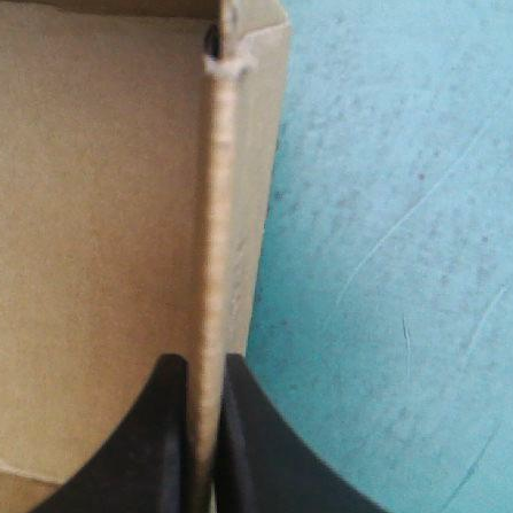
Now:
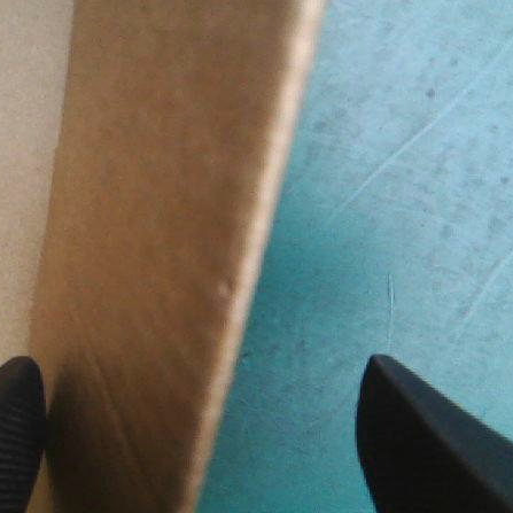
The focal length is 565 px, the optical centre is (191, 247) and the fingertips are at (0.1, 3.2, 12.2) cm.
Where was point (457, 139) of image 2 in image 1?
[445, 209]
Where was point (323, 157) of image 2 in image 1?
[344, 226]
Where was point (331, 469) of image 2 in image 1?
[368, 490]
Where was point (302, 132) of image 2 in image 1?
[328, 208]
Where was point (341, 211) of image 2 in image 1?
[361, 267]
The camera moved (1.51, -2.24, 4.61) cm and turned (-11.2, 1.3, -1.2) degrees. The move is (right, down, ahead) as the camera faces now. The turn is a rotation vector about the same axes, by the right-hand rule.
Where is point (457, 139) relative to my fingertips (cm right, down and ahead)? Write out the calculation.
Same point in image 1: (445, 209)
Lens distortion: small
With the camera's turn undone = (445, 209) rotated by (11.2, -1.3, 1.2) degrees = (439, 101)
Parallax in y = 101 - 139 = -38 px
Pixels from centre = 101 - 247 = -146 px
Depth = (focal length · move down - pixels from centre · move ahead) / parallax = (565 · (-2.24) - (-146) · 4.61) / (-38) = (-1265.6 - (-673.06)) / (-38) = -592.54 / (-38) = 15.6 cm
Right of the camera = (x - centre x) · depth / focal length = (457 - 191) · 15.6 / 565 = 7.3 cm
Down from the camera = (y - centre y) · depth / focal length = (139 - 247) · 15.6 / 565 = -3.0 cm
From the fingertips = (right, down, depth) - fingertips = (7.3, -3.0, 15.6) - (0.1, 3.2, 12.2) = (7.2, -6.2, 3.4) cm
Would closing now pinch that exact spot? no
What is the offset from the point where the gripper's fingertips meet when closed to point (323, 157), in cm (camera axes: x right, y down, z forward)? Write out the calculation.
Same point in image 1: (344, 226)
Lens distortion: small
With the camera's turn undone = (344, 226) rotated by (11.2, -1.3, 1.2) degrees = (336, 117)
Parallax in y = 117 - 157 = -40 px
Pixels from centre = 117 - 247 = -130 px
Depth = (focal length · move down - pixels from centre · move ahead) / parallax = (565 · (-2.24) - (-130) · 4.61) / (-40) = (-1265.6 - (-599.3)) / (-40) = -666.3 / (-40) = 16.7 cm
Right of the camera = (x - centre x) · depth / focal length = (323 - 191) · 16.7 / 565 = 3.9 cm
Down from the camera = (y - centre y) · depth / focal length = (157 - 247) · 16.7 / 565 = -2.7 cm
From the fingertips = (right, down, depth) - fingertips = (3.9, -2.7, 16.7) - (0.1, 3.2, 12.2) = (3.8, -5.9, 4.5) cm
Would closing now pinch that exact spot? no
